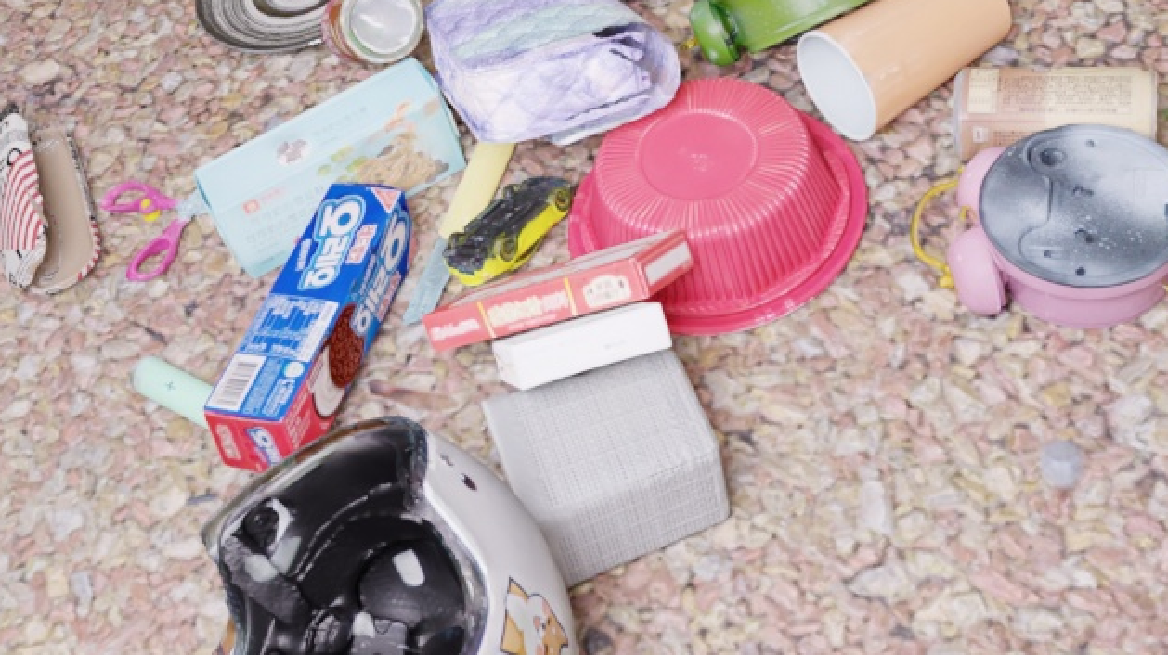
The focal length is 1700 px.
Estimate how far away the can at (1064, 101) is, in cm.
103.9
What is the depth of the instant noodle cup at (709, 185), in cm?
107.2
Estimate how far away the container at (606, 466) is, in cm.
94.9
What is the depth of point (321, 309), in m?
1.042
